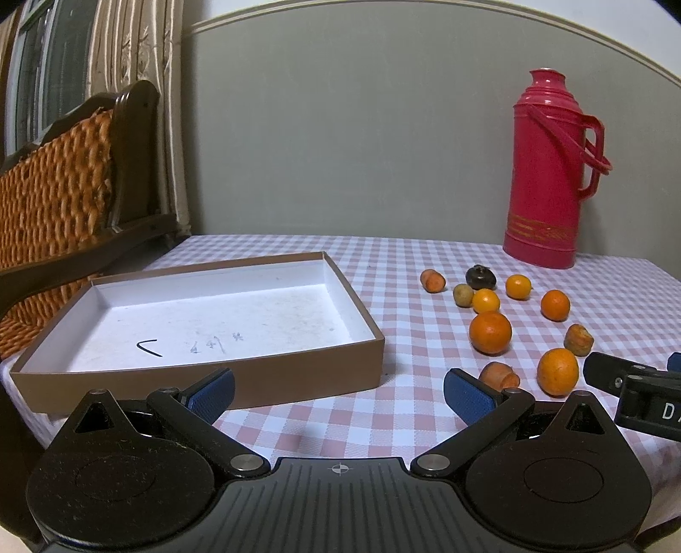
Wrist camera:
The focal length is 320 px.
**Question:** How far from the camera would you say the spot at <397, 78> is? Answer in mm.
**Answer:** around 525 mm

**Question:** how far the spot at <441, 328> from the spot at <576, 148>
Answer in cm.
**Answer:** around 36 cm

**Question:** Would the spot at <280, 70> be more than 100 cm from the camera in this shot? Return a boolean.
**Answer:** false

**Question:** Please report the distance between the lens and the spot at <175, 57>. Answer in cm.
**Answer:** around 52 cm

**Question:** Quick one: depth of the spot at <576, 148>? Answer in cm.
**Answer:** around 35 cm

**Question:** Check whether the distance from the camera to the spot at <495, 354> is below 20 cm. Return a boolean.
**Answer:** false

